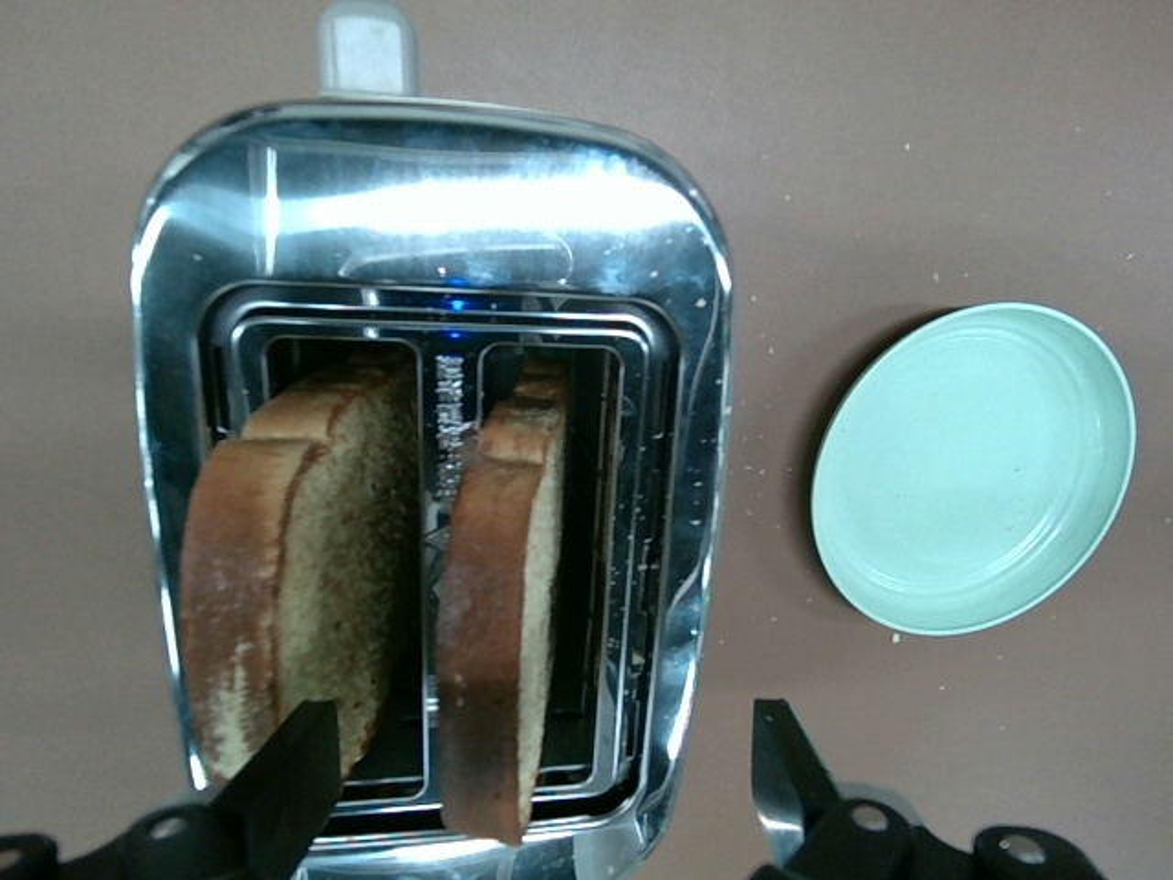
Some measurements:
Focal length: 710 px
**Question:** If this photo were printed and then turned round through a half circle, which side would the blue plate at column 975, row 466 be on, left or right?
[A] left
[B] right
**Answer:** A

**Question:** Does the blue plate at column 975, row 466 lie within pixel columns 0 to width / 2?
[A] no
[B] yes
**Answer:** A

